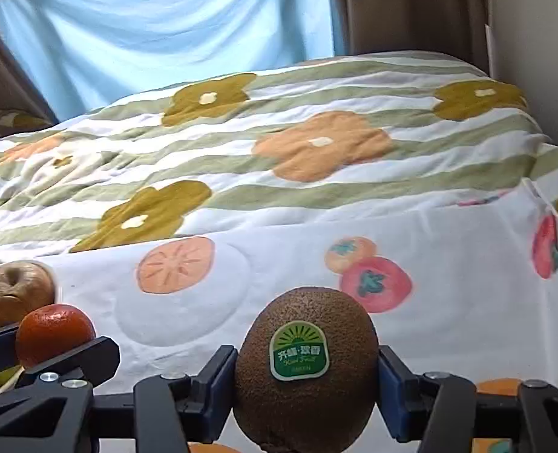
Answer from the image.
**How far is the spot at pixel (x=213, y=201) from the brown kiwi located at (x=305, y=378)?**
They're about 71.9 centimetres apart.

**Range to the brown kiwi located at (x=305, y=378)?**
It's roughly 11.6 centimetres from the lens.

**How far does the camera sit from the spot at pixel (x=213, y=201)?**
Its depth is about 81.9 centimetres.

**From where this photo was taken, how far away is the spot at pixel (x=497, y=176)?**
Its depth is about 72.1 centimetres.

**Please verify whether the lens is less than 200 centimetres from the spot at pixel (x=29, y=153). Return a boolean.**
true

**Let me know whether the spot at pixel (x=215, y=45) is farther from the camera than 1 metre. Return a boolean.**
true

